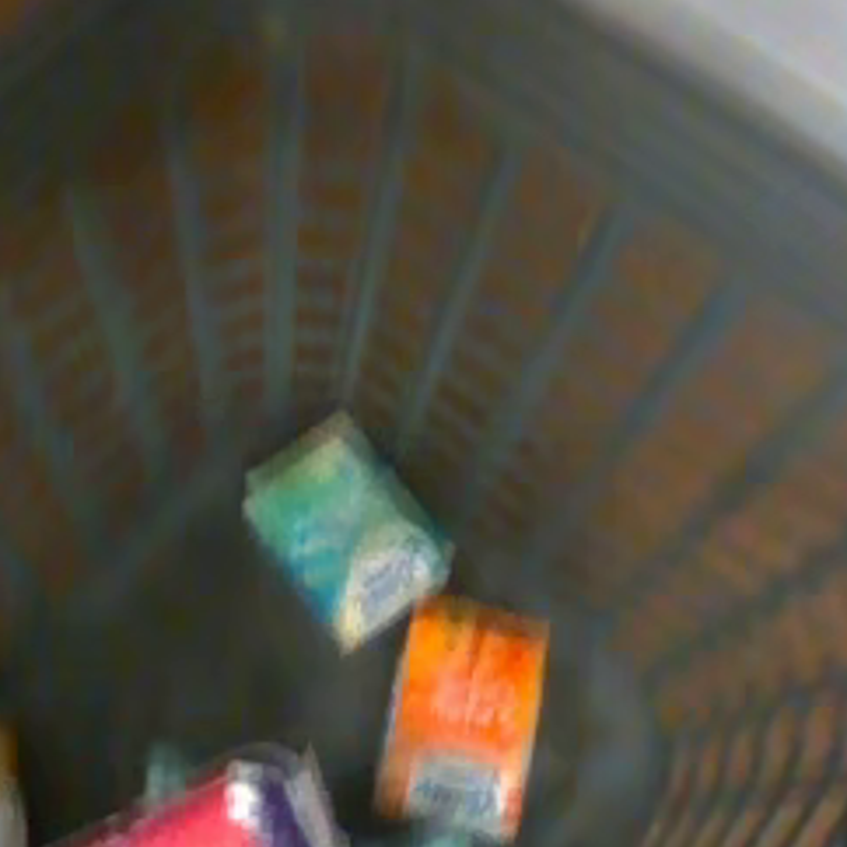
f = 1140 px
[request] Distance of the orange pack at <474, 670> from the lens? (in millimeters) A rough figure will do. Answer in JSON.
[reply] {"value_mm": 438}
[request] Can you estimate how long the orange pack at <474, 670> is? (in millimeters) A rough figure will do. Answer in JSON.
[reply] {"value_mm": 84}
[request] Let me know the depth of the pale green packet at <334, 512>. (in millimeters) A rough figure will do. Answer in JSON.
[reply] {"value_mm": 454}
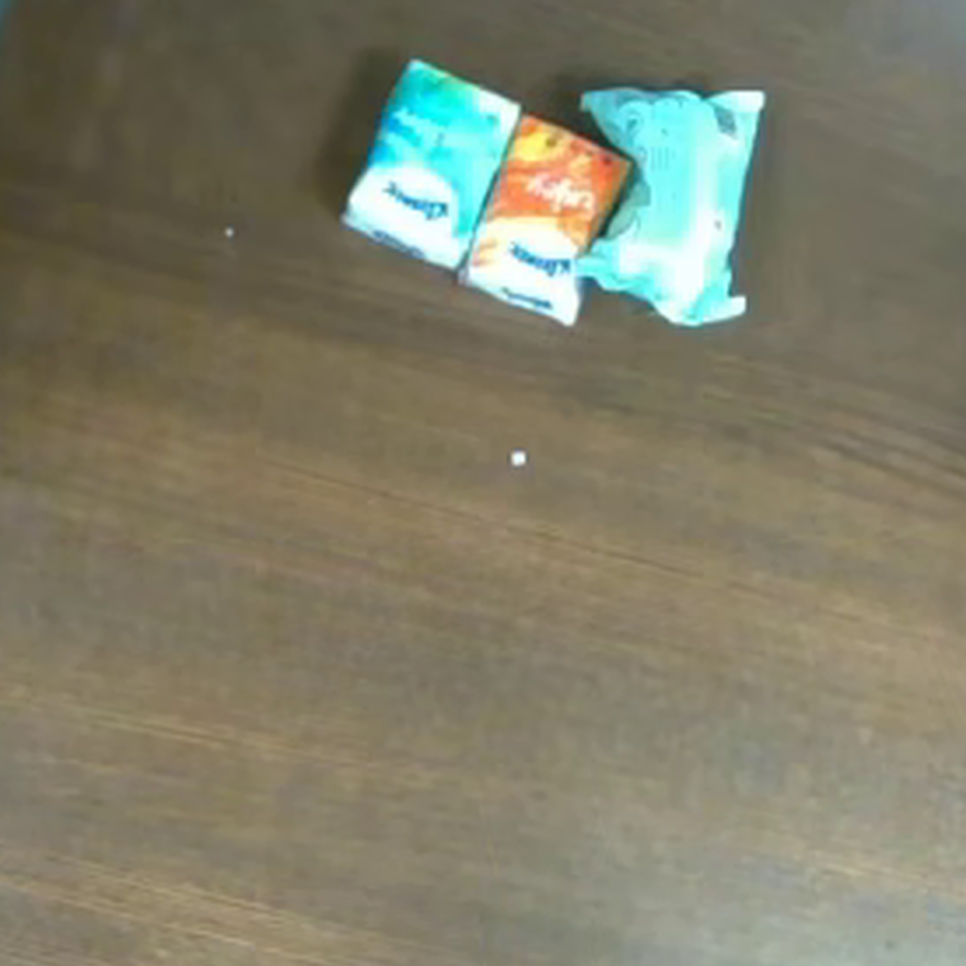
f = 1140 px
[request] Distance of the packet at <561, 180> from the lens? (in millimeters) A rough figure will do. Answer in JSON.
[reply] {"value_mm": 468}
[request] Can you estimate how long the packet at <561, 180> is? (in millimeters) A rough figure will do. Answer in JSON.
[reply] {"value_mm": 74}
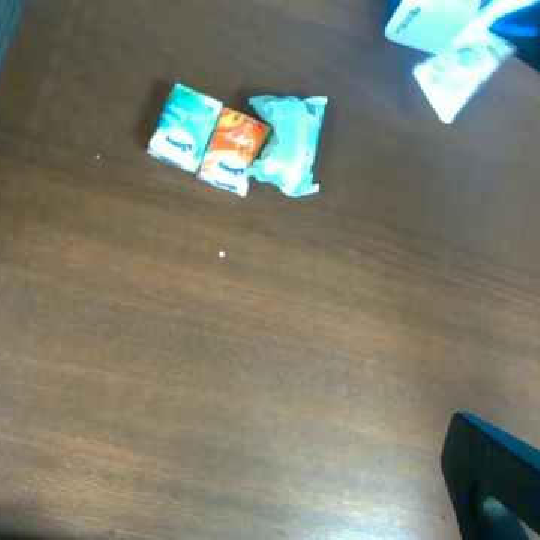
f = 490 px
[request] Distance of the packet at <240, 134> from the lens? (in millimeters) A rough figure will do. Answer in JSON.
[reply] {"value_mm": 469}
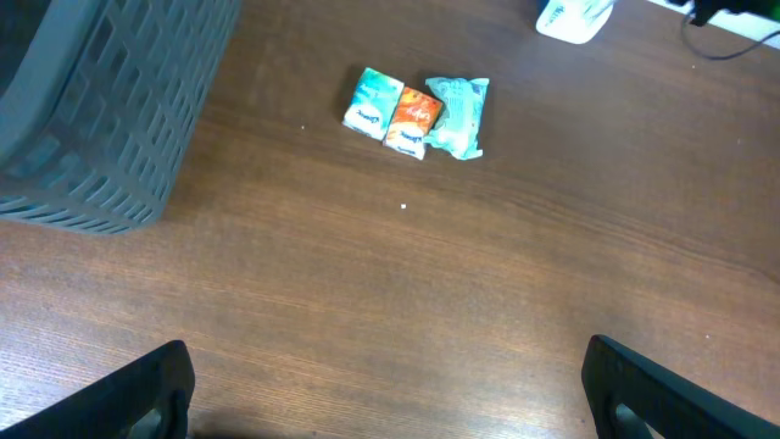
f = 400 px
[request] Distance of the packet at <418, 109> from the lens? (in millimeters) A rough figure will do. Answer in JSON.
[reply] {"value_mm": 469}
